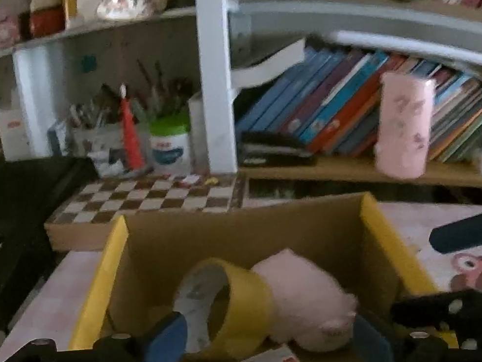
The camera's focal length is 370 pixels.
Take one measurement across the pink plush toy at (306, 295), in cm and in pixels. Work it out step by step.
True span ≈ 9.2 cm
Edge pixels: (295, 253), (323, 352)
Span in the image = √((323 - 295)² + (352 - 253)²) = 103 px
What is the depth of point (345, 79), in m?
0.559
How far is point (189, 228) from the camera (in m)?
0.328
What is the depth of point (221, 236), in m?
0.334
